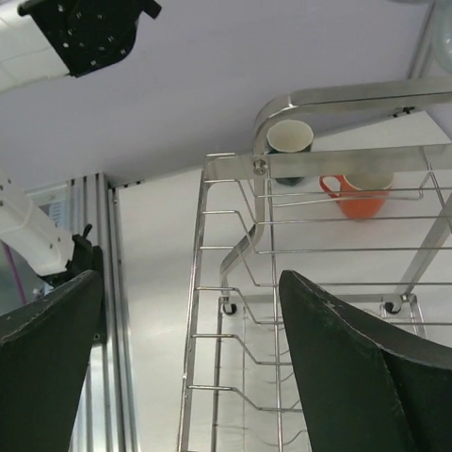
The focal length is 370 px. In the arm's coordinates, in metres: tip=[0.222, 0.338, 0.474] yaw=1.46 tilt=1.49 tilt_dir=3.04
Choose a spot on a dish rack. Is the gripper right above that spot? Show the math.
Dish rack: pixel (415, 266)
Where the gripper would land: (238, 429)
Error right in the picture: about 0.242 m
Error up in the picture: about 0.161 m
Picture right, in the arm's axes = (cos(yaw), sin(yaw)) = (cos(1.46), sin(1.46)) = (0.111, 0.994)
Picture up, in the arm's axes = (-sin(yaw), cos(yaw)) = (-0.994, 0.111)
Move = error right * picture right + error up * picture up = 0.242 * (0.111, 0.994) + 0.161 * (-0.994, 0.111) = (-0.133, 0.258) m
New position = tip + move = (0.222, 0.338) + (-0.133, 0.258) = (0.089, 0.596) m
Distance to move = sqrt((-0.133)^2 + 0.258^2) = 0.290 m
Lined up (within 0.02 m)? 0.290 >= 0.02, so no
